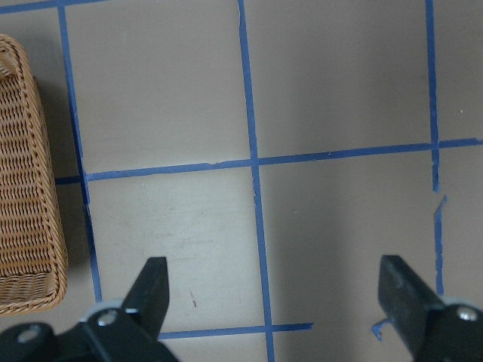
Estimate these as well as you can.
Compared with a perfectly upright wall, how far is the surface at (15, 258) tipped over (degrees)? 84
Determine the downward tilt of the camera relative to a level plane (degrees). 83
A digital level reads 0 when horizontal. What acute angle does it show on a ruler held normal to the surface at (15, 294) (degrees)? 13
